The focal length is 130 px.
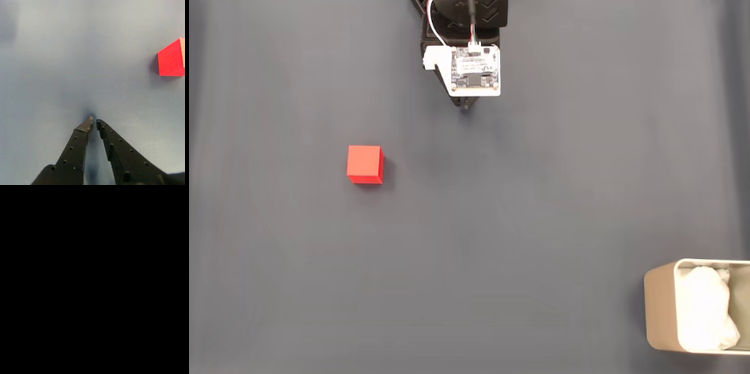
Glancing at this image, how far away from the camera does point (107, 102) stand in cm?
16.0

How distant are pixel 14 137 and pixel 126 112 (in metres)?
0.136

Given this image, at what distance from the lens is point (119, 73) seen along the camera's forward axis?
16.5cm

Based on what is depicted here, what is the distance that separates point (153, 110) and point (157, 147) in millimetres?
41

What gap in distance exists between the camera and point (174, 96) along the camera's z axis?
162 mm

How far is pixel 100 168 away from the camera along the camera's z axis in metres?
0.150

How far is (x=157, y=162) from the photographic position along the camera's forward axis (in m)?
0.152

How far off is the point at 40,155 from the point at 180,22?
233 millimetres

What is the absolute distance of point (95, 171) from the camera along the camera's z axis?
14.9 centimetres

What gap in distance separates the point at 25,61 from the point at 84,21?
0.298 ft

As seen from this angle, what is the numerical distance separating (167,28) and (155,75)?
0.062 meters

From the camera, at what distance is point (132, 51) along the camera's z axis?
0.169 meters

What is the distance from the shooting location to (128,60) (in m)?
0.167

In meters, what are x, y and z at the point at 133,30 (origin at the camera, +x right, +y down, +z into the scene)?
(0.051, -0.077, 0.172)

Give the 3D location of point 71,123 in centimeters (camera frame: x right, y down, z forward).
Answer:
(-2.5, 3.7, 15.5)

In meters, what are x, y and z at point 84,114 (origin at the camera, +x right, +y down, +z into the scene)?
(-0.010, 0.027, 0.157)

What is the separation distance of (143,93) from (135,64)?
35mm

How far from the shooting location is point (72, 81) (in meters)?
0.162
